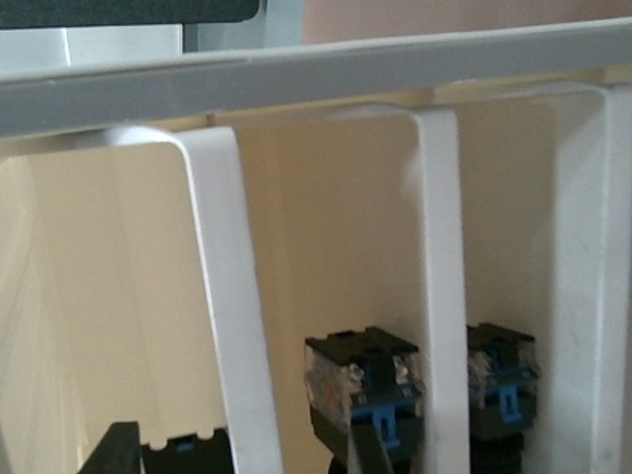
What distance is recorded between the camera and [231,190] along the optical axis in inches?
5.18

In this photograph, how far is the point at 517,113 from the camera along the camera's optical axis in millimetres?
217

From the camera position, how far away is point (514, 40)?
15.6 centimetres

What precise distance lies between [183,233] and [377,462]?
0.399 ft

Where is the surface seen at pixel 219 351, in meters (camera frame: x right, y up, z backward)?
(-0.024, -0.028, -0.141)

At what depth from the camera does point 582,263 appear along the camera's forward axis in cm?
20.9

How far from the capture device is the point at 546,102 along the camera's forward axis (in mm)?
203

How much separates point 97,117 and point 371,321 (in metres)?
0.12

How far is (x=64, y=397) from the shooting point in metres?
0.23

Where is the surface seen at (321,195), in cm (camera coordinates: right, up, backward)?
(0.2, 1.5, -21.3)

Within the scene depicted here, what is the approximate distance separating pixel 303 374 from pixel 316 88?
0.13m

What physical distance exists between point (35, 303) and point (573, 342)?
0.646ft

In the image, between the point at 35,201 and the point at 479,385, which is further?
the point at 479,385

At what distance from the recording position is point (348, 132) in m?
0.19

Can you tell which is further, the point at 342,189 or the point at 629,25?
the point at 342,189

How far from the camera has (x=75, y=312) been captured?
221 millimetres

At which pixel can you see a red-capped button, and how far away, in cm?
[357,412], 19.5 cm
